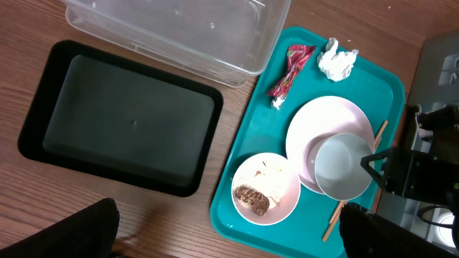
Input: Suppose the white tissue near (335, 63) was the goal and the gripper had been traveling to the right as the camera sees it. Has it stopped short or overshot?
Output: stopped short
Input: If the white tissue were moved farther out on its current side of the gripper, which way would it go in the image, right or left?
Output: right
